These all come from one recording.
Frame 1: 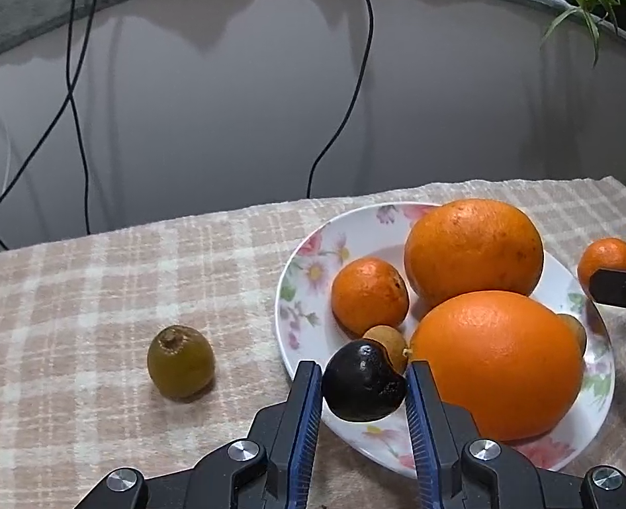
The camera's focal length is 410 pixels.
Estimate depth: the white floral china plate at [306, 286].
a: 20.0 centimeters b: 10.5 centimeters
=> a
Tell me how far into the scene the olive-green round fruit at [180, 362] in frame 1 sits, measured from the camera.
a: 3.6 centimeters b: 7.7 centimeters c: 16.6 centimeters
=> c
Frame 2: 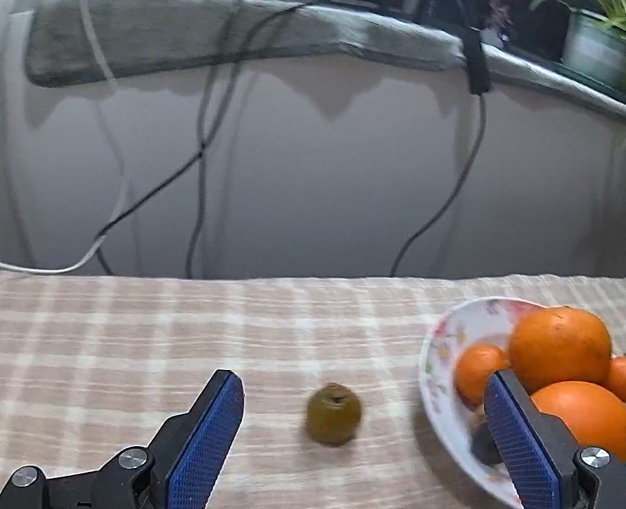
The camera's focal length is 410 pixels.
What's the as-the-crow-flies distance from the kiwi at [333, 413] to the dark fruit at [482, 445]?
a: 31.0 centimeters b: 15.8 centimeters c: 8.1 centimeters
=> c
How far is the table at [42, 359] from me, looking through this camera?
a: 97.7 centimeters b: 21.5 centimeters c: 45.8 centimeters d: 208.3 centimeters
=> b
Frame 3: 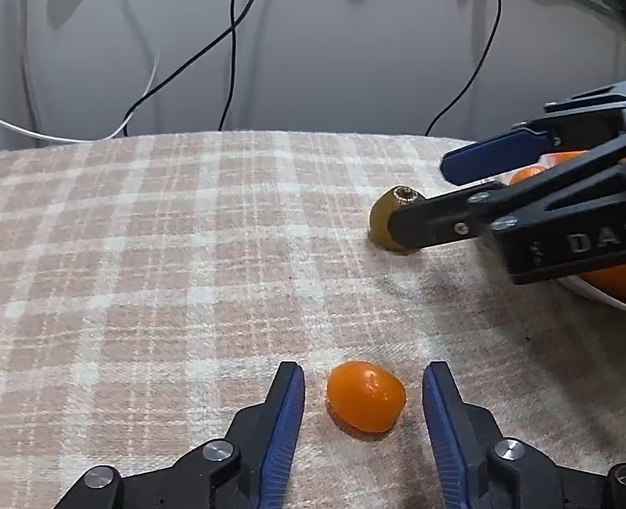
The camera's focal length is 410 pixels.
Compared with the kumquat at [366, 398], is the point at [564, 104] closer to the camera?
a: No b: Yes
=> a
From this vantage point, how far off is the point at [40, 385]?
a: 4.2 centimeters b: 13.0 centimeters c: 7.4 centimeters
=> b
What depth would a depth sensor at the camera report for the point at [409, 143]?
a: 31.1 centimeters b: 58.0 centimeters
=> a
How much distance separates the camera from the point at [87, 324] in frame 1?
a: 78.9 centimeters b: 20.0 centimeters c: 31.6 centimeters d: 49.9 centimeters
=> b
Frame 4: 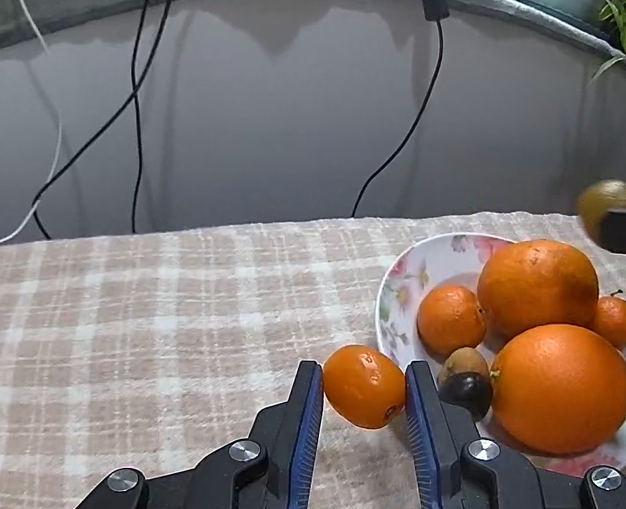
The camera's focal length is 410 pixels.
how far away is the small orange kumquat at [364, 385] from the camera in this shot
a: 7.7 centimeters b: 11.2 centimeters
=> b
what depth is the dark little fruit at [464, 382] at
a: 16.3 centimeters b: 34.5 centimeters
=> a
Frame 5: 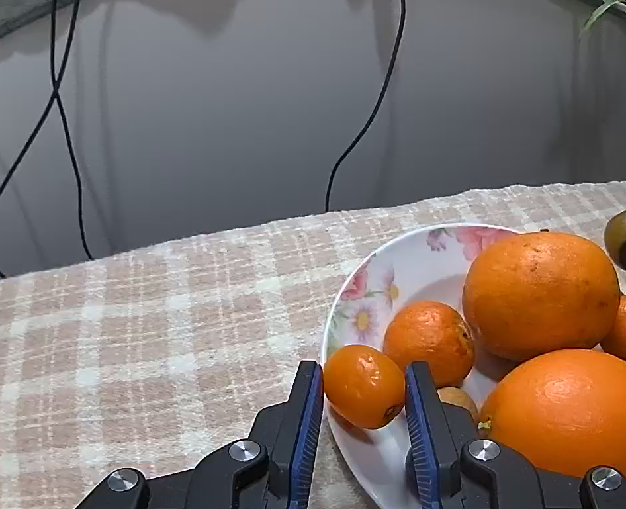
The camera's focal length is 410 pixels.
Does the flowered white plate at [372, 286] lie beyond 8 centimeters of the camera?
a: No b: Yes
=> b
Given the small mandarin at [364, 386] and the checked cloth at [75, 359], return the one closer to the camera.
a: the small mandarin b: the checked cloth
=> a
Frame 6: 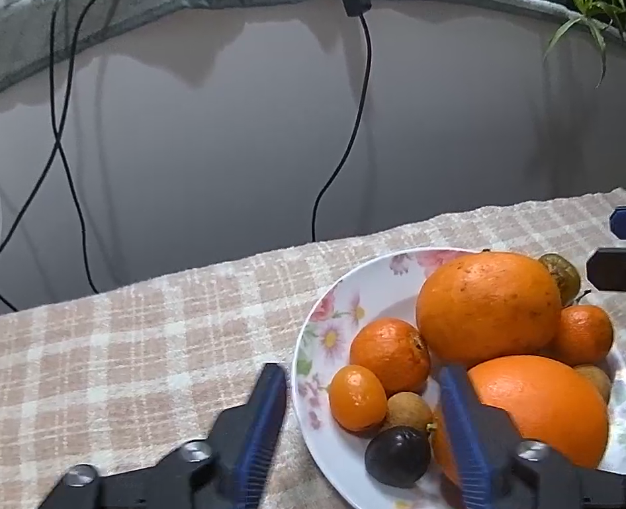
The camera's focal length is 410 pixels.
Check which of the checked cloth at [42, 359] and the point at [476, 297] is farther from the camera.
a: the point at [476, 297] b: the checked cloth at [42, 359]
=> b
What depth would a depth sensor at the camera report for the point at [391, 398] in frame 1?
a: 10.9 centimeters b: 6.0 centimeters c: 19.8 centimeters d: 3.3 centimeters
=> a
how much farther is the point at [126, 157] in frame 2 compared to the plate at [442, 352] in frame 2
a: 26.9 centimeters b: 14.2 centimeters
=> b
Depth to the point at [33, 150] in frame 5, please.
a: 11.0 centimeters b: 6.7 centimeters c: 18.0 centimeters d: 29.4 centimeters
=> d
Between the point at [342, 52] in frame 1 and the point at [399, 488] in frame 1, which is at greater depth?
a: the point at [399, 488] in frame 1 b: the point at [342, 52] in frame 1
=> b
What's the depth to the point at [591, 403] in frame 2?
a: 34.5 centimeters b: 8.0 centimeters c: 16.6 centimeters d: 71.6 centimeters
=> c
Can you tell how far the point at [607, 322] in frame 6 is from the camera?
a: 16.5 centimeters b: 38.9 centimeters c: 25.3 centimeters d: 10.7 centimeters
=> a
